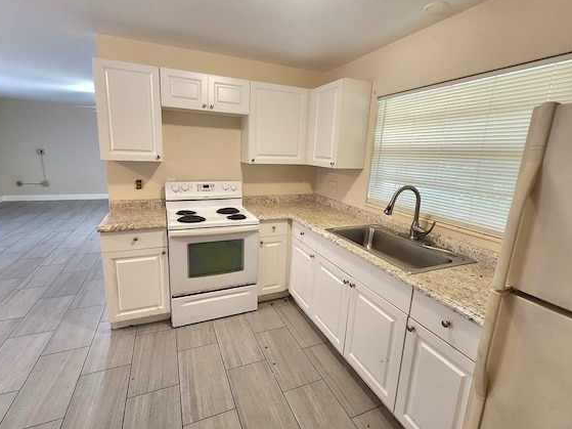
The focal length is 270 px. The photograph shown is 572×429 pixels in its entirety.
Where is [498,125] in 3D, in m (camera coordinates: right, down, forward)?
(1.17, -0.49, 1.51)

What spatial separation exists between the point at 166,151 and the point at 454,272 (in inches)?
95.0

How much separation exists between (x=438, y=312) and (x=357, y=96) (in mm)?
1786

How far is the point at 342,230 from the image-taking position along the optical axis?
2082 millimetres

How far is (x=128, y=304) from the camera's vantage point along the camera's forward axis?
2.12m

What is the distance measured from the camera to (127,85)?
201 centimetres

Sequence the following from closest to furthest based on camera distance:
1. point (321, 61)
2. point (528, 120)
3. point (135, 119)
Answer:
1. point (528, 120)
2. point (135, 119)
3. point (321, 61)

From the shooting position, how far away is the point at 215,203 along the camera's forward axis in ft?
8.53

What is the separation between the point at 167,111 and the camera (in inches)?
93.9

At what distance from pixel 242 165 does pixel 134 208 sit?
3.58ft

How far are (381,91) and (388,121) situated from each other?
0.84ft

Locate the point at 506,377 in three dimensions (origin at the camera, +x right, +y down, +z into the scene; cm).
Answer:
(70, 52, 89)

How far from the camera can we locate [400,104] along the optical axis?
2.11m

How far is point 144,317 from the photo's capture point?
2.21 m

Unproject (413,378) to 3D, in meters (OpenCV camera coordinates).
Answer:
(0.61, 0.79, 1.34)

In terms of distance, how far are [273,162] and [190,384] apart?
6.22ft

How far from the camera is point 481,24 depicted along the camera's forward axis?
1.54 metres

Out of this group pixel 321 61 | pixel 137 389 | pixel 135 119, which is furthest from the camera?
pixel 321 61

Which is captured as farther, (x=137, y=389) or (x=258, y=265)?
(x=258, y=265)

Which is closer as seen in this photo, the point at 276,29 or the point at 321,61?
the point at 276,29

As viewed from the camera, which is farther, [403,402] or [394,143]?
[394,143]

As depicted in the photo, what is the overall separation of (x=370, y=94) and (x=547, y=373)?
2.13m

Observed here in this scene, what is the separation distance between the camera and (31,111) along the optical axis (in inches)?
234
